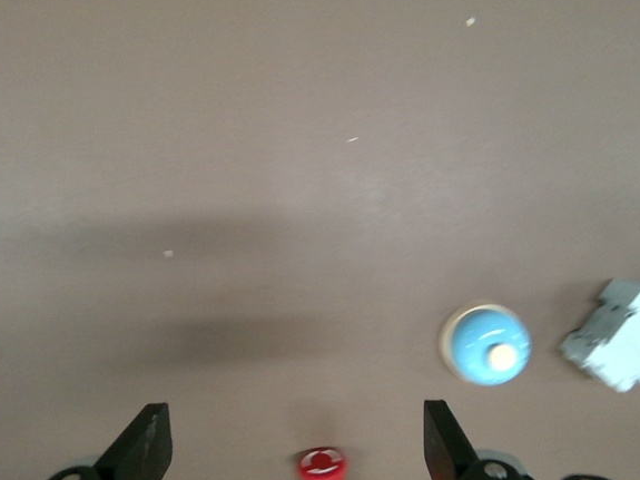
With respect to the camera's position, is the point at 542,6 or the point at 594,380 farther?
the point at 594,380

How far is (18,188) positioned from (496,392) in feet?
1.352

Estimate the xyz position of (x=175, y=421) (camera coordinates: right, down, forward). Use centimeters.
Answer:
(-11.7, 14.7, 34.3)

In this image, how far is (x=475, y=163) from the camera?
0.339 m

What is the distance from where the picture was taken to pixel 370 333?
34.5 centimetres

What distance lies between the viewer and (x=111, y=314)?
33.6cm

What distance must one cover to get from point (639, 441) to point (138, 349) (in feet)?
1.404

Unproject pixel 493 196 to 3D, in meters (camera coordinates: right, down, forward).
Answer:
(0.138, -0.034, 0.341)

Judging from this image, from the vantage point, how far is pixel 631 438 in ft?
1.177

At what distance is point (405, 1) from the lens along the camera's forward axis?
0.328 meters

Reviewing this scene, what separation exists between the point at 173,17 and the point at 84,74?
7.9 cm

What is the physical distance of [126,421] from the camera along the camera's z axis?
1.121 feet

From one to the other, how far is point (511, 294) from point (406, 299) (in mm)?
87

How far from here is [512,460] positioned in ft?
1.171

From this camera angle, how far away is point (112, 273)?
0.334 meters

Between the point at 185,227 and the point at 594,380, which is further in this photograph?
the point at 594,380

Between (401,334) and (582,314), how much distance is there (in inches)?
6.03

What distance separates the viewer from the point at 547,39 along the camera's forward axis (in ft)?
1.096

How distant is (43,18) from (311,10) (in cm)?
19.6

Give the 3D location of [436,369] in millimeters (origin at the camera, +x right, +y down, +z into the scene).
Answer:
(96, 106, 349)

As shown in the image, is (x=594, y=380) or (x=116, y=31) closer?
(x=116, y=31)
